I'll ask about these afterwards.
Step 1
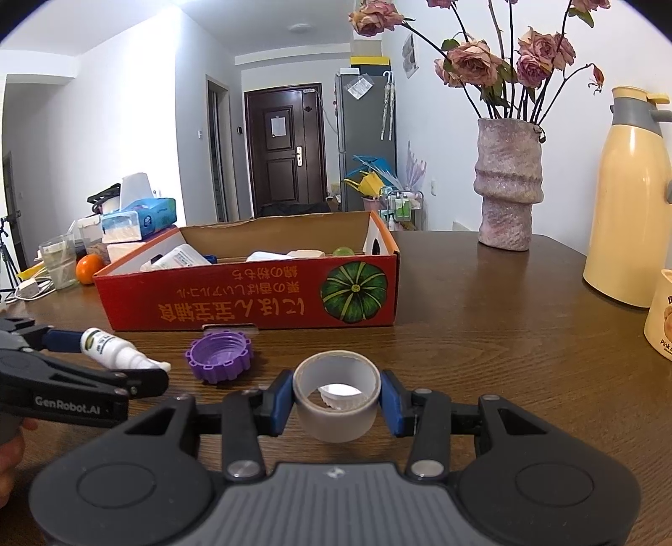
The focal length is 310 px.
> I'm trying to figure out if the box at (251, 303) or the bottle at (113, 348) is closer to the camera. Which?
bottle
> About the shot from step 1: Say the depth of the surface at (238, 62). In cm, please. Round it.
339
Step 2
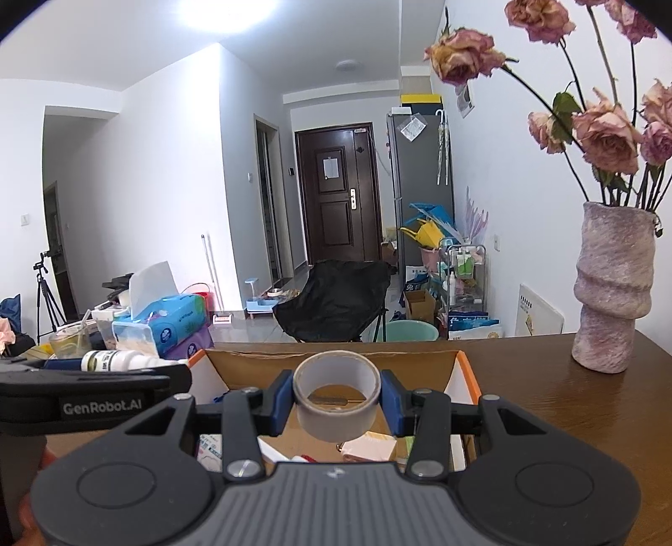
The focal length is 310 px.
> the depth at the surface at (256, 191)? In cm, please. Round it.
319
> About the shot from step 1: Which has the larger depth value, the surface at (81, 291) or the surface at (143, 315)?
surface at (81, 291)
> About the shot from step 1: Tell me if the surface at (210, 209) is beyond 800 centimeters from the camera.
No.
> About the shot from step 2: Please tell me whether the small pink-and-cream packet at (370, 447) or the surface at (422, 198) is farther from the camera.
surface at (422, 198)
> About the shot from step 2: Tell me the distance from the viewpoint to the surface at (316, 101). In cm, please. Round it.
391
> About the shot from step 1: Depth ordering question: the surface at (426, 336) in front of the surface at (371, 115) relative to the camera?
Yes.
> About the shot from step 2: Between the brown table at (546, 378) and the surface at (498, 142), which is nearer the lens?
brown table at (546, 378)
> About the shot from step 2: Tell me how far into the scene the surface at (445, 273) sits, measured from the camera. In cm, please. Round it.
206
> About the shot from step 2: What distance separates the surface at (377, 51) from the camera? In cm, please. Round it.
260
